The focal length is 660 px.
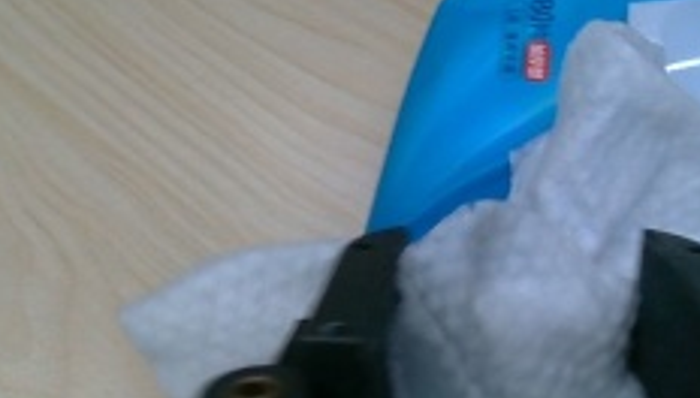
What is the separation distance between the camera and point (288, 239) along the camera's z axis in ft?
0.623

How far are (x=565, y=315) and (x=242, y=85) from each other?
0.165 meters

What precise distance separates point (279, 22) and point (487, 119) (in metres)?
0.127

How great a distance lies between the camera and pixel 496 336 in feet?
0.281

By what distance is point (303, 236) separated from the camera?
7.49 inches

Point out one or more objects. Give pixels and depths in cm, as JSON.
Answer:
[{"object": "crumpled white wipe", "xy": [544, 278], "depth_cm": 8.9}]

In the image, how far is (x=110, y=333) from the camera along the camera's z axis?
17.6 cm

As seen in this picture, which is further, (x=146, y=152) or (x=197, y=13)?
(x=197, y=13)

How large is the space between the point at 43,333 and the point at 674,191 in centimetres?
15.3

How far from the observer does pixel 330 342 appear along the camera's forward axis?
2.73 inches

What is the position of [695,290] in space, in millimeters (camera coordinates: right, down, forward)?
(41, 11, 72)

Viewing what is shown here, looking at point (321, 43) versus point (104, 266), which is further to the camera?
point (321, 43)

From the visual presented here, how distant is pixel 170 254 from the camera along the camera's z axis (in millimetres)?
189

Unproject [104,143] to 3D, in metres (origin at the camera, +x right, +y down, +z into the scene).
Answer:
(-0.073, -0.017, 0.215)

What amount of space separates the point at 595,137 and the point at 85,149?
0.532 ft

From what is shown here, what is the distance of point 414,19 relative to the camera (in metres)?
0.247

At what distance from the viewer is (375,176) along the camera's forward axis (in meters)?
0.203

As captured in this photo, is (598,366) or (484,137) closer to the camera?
(598,366)
